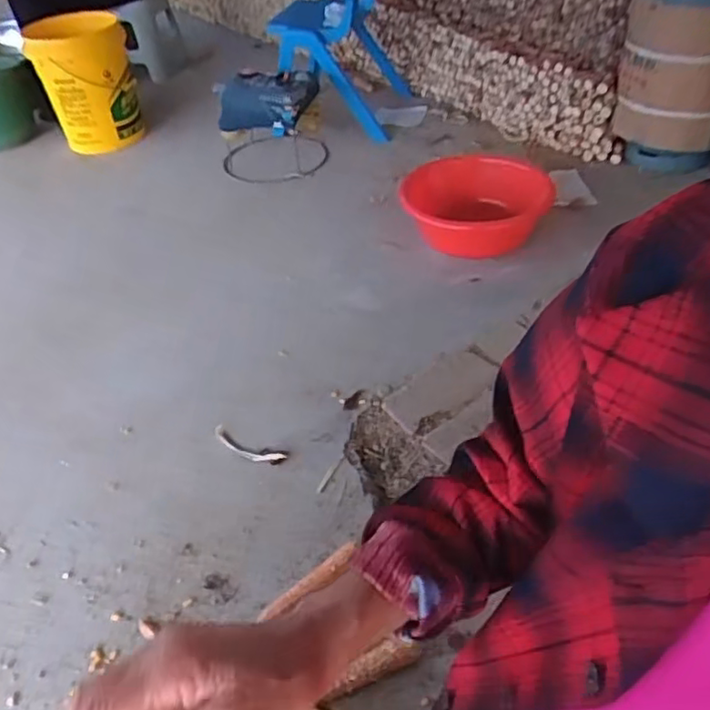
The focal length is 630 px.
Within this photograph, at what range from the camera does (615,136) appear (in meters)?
1.92

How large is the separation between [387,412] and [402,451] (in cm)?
8.8

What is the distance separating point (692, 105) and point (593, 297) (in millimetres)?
1802

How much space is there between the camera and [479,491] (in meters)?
0.39

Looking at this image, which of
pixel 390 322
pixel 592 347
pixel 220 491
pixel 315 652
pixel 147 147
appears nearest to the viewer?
pixel 592 347

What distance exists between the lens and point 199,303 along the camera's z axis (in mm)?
1490

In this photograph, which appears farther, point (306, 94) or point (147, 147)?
point (147, 147)

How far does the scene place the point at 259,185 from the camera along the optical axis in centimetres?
192.9

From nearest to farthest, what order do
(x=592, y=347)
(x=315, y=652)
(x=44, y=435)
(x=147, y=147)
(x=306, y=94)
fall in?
(x=592, y=347) < (x=315, y=652) < (x=44, y=435) < (x=306, y=94) < (x=147, y=147)

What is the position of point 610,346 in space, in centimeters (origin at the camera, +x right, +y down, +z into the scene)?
(9.4, -0.3, 23.3)

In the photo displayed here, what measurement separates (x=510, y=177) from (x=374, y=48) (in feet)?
4.33

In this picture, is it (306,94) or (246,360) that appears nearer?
(246,360)

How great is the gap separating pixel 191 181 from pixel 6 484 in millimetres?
1104

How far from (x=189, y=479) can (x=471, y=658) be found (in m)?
0.78

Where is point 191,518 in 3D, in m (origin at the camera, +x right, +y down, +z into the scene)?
(-0.270, 0.270, 1.041)

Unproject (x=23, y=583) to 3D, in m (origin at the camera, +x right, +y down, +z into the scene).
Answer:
(-0.508, 0.351, 0.966)

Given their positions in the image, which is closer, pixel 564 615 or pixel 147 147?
pixel 564 615

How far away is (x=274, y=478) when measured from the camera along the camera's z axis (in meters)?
1.07

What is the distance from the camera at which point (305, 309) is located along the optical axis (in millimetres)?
1452

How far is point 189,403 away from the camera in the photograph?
4.009 ft

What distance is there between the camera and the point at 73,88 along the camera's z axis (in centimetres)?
191.1

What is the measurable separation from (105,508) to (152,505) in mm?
78

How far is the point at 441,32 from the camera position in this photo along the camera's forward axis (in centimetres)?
247.4
